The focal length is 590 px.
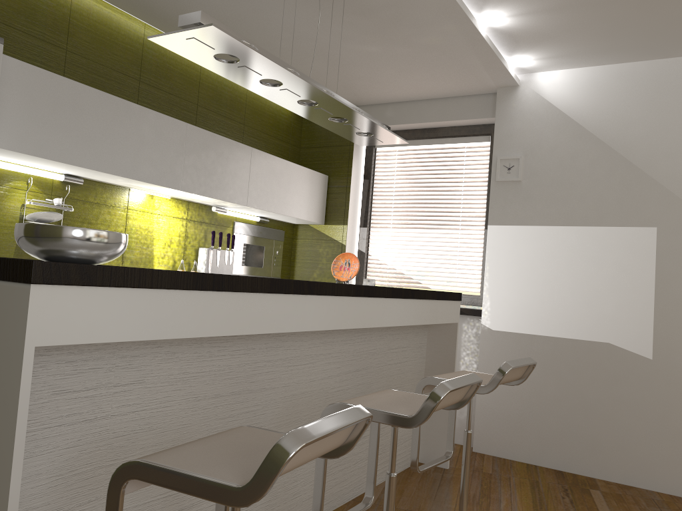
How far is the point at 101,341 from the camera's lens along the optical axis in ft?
4.90

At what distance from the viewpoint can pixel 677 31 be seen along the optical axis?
3446mm

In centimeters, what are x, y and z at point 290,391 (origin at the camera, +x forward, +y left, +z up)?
(259, 22, -60)

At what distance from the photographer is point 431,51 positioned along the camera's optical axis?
380cm

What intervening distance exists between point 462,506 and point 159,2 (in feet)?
10.4

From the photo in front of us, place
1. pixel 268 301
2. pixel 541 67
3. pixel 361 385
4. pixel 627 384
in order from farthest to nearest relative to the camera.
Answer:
pixel 541 67
pixel 627 384
pixel 361 385
pixel 268 301

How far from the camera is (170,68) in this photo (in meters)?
4.01

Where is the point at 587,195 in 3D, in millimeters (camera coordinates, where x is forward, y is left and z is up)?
(4002, -1668, 408)

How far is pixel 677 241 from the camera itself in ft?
12.2

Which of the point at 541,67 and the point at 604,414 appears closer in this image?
the point at 604,414

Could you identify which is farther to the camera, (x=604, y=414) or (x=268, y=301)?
(x=604, y=414)

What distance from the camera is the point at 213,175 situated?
394cm

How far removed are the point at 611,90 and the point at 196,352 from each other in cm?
334

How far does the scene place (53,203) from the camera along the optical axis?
10.9 feet

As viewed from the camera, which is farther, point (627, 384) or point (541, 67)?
point (541, 67)

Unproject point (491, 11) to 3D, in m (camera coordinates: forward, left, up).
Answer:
(3.38, -0.86, 1.40)

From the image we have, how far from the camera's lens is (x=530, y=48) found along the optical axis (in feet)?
12.6

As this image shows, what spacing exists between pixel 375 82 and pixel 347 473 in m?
2.82

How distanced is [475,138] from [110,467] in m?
3.78

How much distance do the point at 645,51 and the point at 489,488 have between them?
9.46ft

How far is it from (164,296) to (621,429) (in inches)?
129

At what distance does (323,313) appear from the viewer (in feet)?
7.88

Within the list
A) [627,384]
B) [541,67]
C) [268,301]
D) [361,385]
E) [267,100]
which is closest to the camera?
[268,301]
